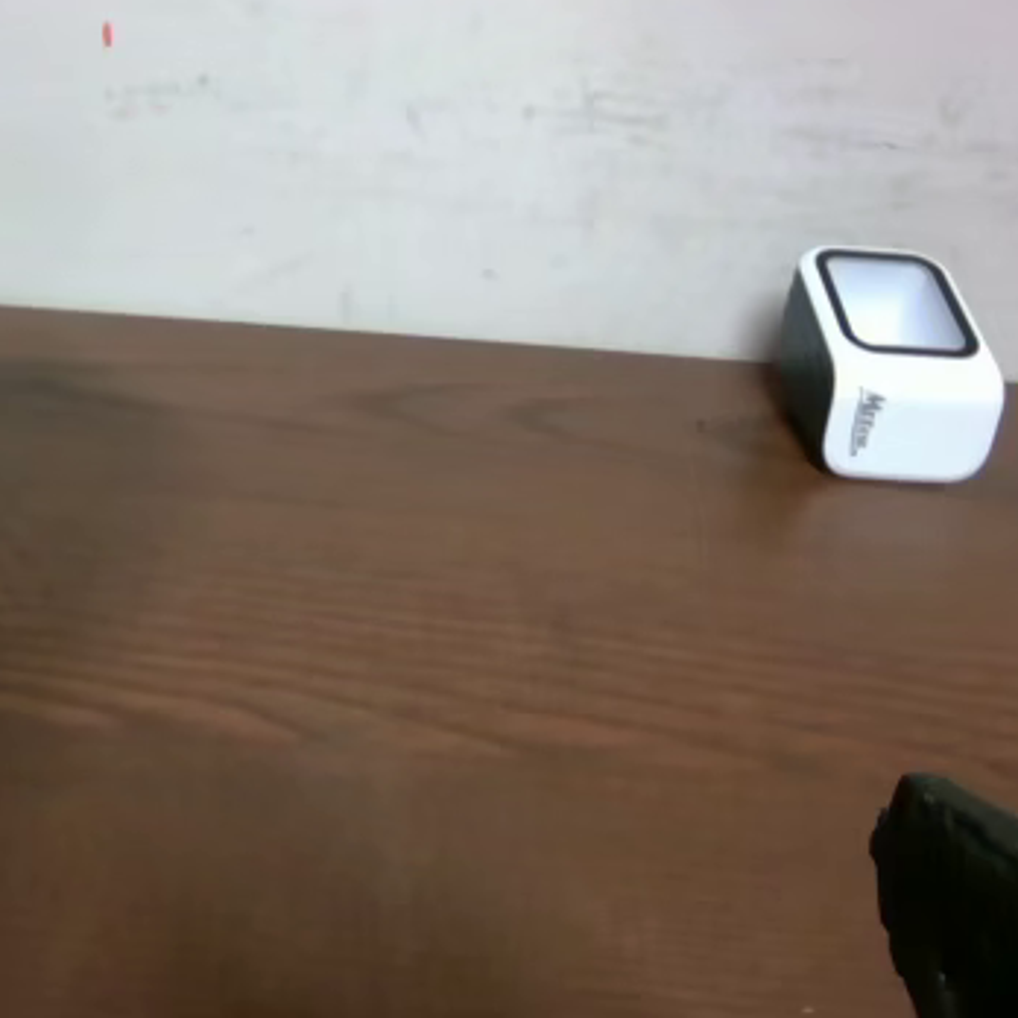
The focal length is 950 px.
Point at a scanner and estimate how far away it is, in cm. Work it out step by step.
Position in the image: (893, 361)
Edge pixels: (770, 358), (1001, 372)
Size in the image = sqrt((1001 - 770)^2 + (372 - 358)^2) = 231 px
Real size: about 12.0 cm
Distance = focal length * real size / size in the image = 950 * 12.0 / 231 = 49.4 cm
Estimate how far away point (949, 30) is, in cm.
50.1
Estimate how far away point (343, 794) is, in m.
0.304
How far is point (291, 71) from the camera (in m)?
0.523
